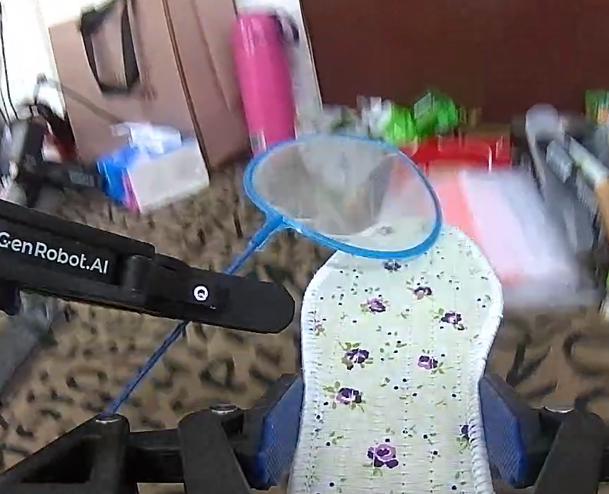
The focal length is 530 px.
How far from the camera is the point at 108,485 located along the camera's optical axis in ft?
0.224

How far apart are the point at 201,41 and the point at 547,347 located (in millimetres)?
553

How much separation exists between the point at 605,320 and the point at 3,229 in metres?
0.288

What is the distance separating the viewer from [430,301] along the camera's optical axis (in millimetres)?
164

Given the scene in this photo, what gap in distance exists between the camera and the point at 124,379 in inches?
13.38

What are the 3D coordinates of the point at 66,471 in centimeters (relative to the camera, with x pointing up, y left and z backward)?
(-3.6, 4.1, -7.5)

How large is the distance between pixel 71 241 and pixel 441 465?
112mm

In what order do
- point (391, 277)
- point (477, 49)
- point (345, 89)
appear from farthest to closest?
point (345, 89) → point (477, 49) → point (391, 277)

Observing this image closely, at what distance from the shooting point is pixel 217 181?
2.133 feet

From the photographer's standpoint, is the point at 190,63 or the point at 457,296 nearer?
the point at 457,296

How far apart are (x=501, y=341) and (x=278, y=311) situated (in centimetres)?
15.8

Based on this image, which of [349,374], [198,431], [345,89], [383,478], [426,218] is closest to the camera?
[198,431]

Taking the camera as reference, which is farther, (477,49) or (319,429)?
(477,49)

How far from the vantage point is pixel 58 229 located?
12.9 cm

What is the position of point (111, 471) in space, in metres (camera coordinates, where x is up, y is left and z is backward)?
(-0.034, 0.031, -0.072)

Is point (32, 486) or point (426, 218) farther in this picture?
point (426, 218)

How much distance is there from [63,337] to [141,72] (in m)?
0.409

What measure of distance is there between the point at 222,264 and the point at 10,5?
989 mm

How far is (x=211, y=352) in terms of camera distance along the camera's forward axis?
0.339 metres

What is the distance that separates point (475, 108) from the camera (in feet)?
1.708

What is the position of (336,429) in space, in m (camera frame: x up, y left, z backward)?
(-0.048, -0.008, -0.134)

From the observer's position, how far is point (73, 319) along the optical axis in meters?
0.437

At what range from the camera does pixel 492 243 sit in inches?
12.01
